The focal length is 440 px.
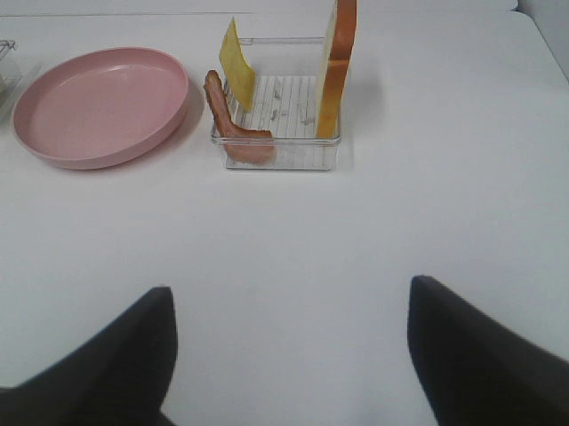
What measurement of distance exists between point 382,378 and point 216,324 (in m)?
0.137

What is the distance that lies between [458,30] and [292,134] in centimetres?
30.9

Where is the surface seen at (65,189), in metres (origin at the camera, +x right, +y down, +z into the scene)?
(-0.233, -0.007, 0.476)

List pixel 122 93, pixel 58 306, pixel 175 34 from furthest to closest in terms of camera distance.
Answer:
1. pixel 175 34
2. pixel 122 93
3. pixel 58 306

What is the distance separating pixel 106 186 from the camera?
476mm

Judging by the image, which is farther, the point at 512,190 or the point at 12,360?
the point at 512,190

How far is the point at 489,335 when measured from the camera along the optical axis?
0.086 meters

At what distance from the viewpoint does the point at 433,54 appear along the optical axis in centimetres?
59.8

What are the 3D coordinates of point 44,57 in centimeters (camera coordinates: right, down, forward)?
(-34.4, -20.0, 64.4)

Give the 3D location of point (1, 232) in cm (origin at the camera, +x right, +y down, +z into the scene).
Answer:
(-27.9, 3.6, 44.4)

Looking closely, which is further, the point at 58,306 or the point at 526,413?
the point at 58,306

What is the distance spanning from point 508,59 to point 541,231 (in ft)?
0.905

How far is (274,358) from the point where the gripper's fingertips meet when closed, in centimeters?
24.8

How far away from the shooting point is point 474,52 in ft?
1.952

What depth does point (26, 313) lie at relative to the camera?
38.5 cm

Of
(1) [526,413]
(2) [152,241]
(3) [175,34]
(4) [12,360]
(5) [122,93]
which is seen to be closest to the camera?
(1) [526,413]

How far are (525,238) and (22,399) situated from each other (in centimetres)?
42.5

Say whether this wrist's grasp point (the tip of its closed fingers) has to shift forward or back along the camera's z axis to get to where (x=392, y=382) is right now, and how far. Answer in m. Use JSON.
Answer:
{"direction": "forward", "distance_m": 0.215}

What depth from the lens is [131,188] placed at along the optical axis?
1.551 ft

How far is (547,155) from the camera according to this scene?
471mm

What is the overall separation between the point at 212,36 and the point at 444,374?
0.637 m

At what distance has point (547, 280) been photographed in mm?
378

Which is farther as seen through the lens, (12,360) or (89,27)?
(89,27)

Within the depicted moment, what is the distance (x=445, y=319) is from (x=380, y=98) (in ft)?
1.573

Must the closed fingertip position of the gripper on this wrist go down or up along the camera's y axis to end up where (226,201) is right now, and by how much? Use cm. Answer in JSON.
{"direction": "up", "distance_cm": 3.3}

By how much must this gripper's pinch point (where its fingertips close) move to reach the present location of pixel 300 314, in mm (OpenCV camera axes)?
(8, 60, 254)

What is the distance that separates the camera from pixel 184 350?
1.170ft
